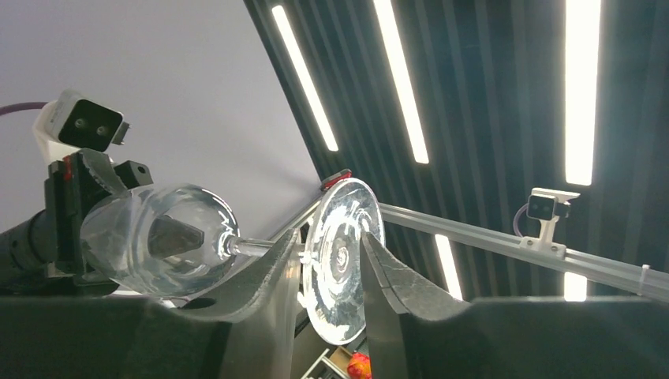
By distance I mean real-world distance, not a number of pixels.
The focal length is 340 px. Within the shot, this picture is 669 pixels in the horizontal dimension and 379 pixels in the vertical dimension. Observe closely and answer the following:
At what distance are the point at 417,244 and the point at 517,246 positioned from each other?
253.5cm

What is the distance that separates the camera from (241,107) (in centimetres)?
83.0

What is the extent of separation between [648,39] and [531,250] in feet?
4.22

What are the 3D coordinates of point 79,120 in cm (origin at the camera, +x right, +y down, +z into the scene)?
(-21.6, -6.1, 28.2)

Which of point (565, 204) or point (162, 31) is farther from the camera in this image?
point (162, 31)

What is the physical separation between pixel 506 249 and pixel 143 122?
77.3cm

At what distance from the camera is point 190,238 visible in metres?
0.19

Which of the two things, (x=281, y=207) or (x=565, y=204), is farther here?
(x=281, y=207)

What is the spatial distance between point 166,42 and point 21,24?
0.22 meters

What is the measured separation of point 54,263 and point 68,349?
0.26 metres

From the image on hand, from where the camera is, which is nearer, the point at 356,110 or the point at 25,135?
the point at 25,135

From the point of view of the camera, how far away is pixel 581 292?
191.8 centimetres

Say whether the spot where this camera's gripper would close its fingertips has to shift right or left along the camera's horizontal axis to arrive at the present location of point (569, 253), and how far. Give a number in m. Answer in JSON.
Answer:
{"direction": "right", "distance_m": 0.407}

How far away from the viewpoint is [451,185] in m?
2.31

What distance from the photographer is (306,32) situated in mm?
2414

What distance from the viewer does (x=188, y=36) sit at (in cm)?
72.5

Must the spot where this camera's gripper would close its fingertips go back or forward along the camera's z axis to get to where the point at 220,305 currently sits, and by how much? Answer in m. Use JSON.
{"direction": "back", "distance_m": 0.082}

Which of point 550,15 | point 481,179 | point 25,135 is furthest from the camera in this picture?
point 481,179

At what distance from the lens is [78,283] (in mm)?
234

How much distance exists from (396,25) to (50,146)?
177.1 cm

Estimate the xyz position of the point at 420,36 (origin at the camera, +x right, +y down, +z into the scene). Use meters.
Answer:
(0.469, -0.873, 1.885)

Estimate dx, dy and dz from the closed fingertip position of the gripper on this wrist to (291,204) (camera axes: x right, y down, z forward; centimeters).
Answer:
(-12.7, 1.5, 83.2)

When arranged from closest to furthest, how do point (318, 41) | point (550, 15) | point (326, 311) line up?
point (326, 311) < point (550, 15) < point (318, 41)

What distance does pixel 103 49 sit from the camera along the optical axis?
2.073 feet

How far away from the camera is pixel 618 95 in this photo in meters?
1.44

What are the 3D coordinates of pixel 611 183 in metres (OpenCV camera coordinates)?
(1.359, -0.047, 1.657)

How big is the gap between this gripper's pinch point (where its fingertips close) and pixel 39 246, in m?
0.25
